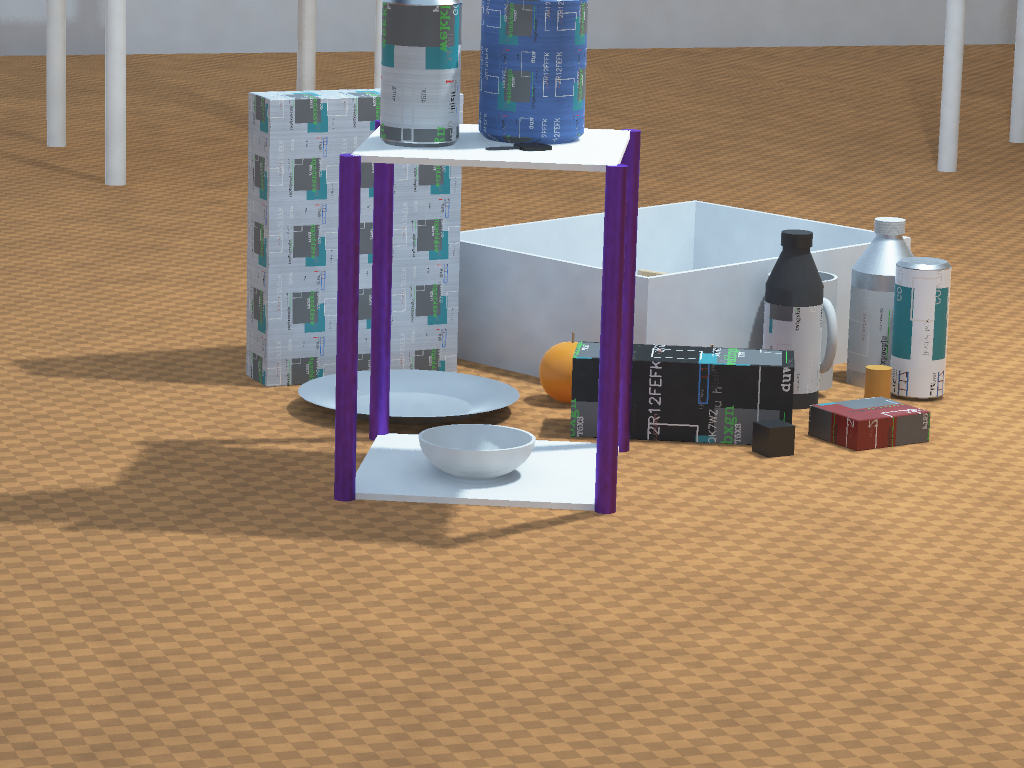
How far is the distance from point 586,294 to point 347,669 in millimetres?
950

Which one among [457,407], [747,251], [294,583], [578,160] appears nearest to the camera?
[294,583]

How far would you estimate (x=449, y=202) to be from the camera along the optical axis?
9.953 ft

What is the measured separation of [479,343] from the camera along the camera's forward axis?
312.5cm

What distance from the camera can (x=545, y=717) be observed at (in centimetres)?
203.1

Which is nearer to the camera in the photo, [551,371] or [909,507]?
[909,507]

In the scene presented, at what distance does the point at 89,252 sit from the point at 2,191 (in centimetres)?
48.3

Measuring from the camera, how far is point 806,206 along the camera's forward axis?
419.9cm

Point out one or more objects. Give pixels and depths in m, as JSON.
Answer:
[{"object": "cylinder", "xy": [878, 381], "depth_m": 2.982}, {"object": "bottle", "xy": [796, 313], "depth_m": 2.940}]

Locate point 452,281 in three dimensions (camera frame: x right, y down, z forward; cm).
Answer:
(-5.8, -10.0, 305.3)

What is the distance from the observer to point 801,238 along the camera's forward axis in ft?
9.639

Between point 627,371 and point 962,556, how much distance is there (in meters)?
0.419

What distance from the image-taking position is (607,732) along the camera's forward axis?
200.4 centimetres

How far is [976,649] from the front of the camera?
7.240ft

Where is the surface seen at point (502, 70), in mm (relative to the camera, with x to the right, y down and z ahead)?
(-8, -262, 2599)

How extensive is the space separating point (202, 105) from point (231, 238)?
1298 mm

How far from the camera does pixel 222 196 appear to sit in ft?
13.599

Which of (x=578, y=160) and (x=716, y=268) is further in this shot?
(x=716, y=268)
